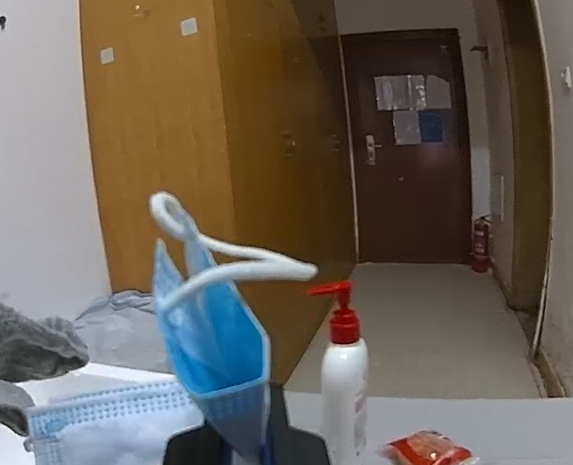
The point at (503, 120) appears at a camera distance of 2.77 m.
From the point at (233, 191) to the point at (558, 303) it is 1.47 m.
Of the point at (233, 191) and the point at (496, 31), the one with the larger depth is the point at (496, 31).
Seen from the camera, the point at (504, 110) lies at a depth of 2.70 m.
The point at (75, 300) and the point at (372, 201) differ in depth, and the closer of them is the point at (75, 300).
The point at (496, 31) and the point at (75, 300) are 2.94 m apart.
